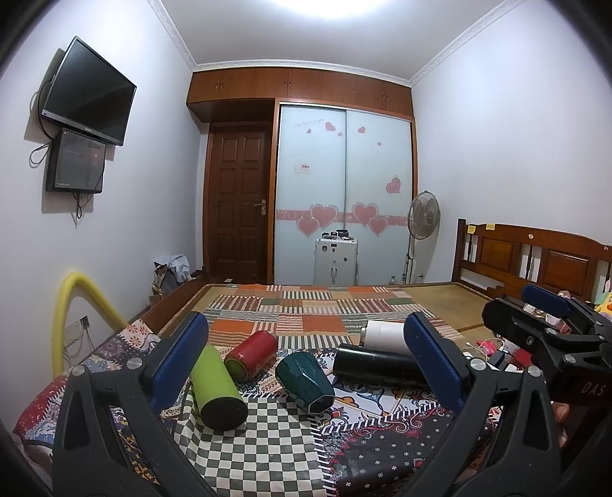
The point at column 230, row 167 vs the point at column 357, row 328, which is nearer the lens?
point at column 357, row 328
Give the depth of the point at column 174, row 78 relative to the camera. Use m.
1.56
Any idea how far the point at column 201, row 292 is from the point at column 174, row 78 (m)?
2.02
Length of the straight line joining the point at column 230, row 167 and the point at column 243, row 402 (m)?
2.89
